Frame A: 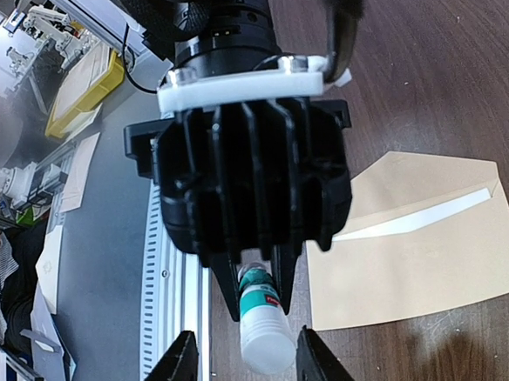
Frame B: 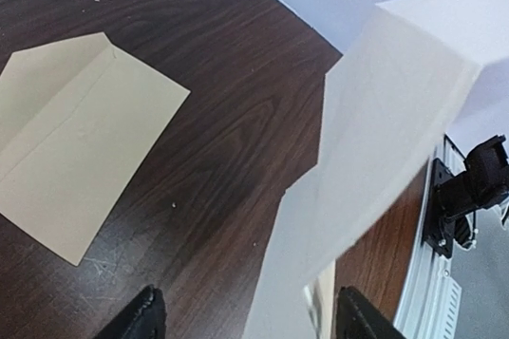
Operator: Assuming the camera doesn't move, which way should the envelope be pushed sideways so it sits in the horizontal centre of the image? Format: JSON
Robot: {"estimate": "right"}
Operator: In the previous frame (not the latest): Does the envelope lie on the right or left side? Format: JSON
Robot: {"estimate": "right"}
